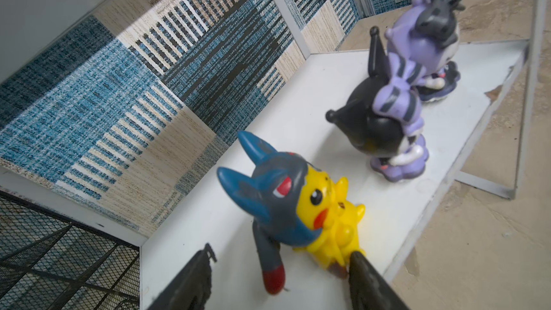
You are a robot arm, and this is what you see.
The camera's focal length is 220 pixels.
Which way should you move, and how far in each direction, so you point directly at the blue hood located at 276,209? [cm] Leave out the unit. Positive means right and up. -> -0.1, 3.1
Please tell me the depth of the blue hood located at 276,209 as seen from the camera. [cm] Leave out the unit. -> 7.9
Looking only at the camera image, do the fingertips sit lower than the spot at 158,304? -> no
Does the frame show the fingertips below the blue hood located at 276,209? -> yes
